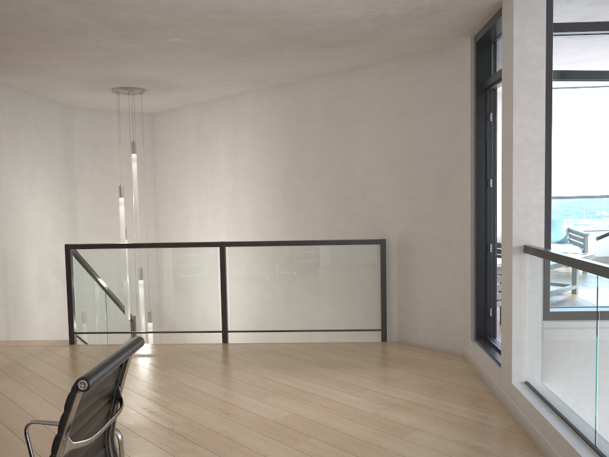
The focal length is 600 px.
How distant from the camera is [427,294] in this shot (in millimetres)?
5532

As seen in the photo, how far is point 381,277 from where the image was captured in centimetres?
578

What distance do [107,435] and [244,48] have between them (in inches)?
152

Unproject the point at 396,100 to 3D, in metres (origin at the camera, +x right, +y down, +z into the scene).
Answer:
(0.87, -1.21, 5.67)

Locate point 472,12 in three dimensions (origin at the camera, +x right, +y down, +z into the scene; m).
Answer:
(1.18, -1.52, 4.22)

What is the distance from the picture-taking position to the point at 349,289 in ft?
19.1

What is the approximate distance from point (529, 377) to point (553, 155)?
4.75 ft

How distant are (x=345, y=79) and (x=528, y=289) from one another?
319cm

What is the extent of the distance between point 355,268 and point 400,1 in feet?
8.68

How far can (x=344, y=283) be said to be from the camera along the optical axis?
5.82 m

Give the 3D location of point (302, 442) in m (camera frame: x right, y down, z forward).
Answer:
(-0.01, 1.25, 3.49)

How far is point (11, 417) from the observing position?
3.99m

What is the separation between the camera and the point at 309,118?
657 cm

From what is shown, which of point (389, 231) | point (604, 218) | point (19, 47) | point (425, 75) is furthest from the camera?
point (389, 231)

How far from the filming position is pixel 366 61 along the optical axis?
5702 mm

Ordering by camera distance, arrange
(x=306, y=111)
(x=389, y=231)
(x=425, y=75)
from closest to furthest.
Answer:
(x=425, y=75) < (x=389, y=231) < (x=306, y=111)

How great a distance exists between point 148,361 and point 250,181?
285 cm

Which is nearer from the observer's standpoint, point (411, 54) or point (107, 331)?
point (411, 54)

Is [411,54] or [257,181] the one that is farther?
[257,181]

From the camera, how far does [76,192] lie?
8.36 m

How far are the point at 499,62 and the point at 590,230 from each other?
1500mm

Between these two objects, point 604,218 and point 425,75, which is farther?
point 425,75

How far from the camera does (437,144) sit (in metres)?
5.36
